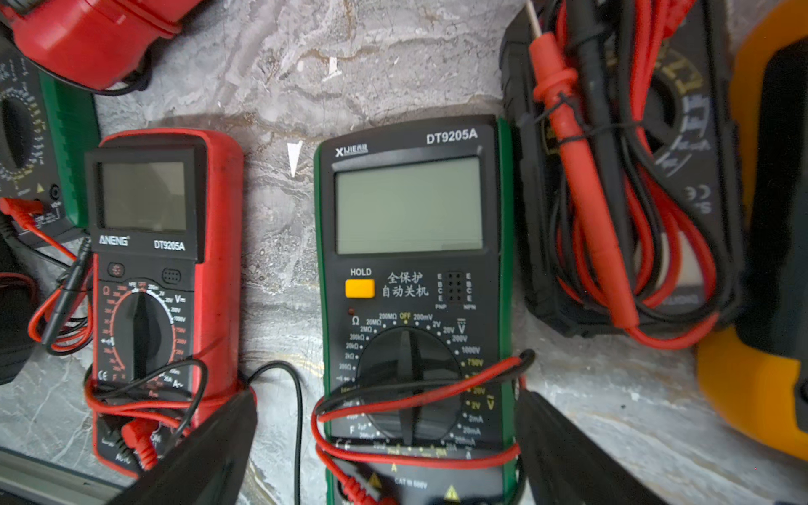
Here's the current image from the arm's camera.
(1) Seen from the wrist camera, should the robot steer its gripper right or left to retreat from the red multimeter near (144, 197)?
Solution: right
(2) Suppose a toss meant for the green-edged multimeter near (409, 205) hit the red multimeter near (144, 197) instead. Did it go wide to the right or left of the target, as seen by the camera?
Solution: left
